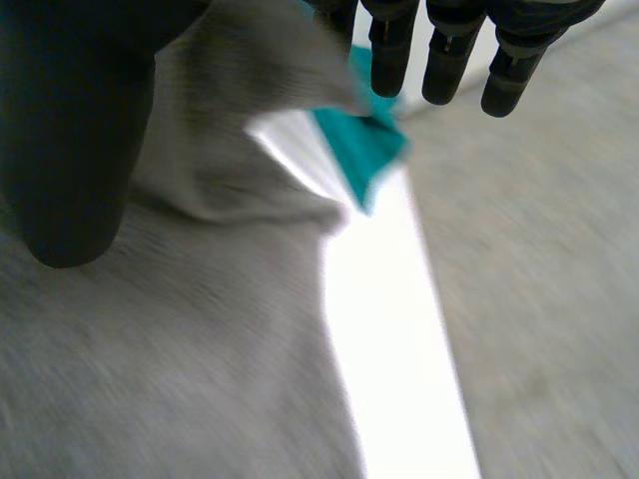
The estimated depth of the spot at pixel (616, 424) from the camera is 49.6 cm.
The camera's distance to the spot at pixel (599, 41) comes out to 70.9 cm.
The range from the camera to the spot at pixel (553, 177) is 65.9 cm.
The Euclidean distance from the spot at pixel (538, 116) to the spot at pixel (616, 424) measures 51.1 cm.
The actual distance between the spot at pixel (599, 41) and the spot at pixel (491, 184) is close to 32.5 cm.
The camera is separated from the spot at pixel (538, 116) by 71.7 cm.
